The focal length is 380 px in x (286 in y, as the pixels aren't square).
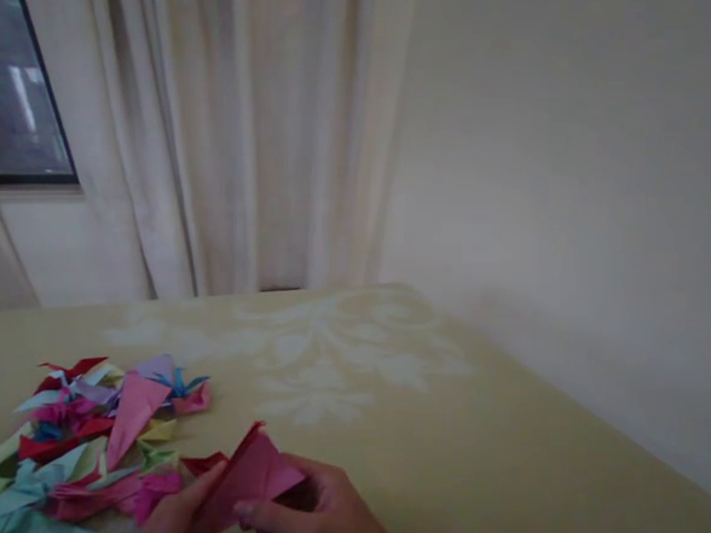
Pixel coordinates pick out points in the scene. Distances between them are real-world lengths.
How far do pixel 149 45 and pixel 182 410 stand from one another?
112.7 cm

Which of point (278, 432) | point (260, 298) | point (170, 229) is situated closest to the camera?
point (278, 432)

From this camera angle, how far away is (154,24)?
91.5 centimetres

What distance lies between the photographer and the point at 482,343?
2.264ft

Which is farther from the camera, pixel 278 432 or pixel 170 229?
pixel 170 229

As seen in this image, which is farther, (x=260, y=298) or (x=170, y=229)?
(x=170, y=229)

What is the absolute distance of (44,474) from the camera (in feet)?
0.946

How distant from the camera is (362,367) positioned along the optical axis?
1.886 feet

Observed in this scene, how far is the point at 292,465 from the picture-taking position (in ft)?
0.918

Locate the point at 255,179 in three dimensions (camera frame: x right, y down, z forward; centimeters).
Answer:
(-34.1, -38.3, 126.4)

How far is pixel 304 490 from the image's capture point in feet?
0.922

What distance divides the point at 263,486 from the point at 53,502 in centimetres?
20.4

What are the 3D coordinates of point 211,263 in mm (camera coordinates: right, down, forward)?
(-528, -11, 1316)

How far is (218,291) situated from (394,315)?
85.9 centimetres

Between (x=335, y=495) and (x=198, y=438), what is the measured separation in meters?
0.215

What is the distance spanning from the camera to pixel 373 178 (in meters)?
1.520

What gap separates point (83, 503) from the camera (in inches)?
11.41

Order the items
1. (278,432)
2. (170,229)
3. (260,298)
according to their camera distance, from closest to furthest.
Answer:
(278,432)
(260,298)
(170,229)

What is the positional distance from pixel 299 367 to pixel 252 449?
285mm

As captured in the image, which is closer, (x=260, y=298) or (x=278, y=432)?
(x=278, y=432)

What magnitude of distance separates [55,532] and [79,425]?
0.138m

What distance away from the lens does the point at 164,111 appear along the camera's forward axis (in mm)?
1003

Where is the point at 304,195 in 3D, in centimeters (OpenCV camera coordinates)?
(-18.9, -33.4, 136.0)
